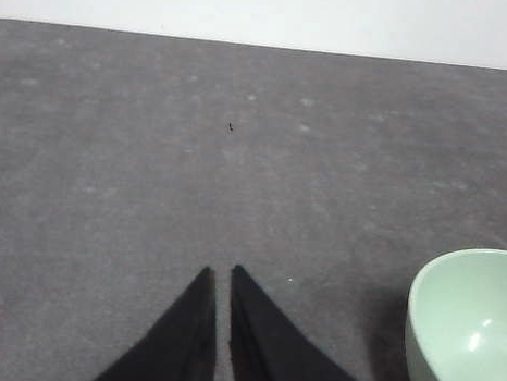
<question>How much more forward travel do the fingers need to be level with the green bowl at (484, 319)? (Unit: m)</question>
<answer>0.122m.</answer>
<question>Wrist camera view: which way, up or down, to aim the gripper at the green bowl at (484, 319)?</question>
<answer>Down.</answer>
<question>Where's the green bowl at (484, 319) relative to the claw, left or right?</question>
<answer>Right.</answer>
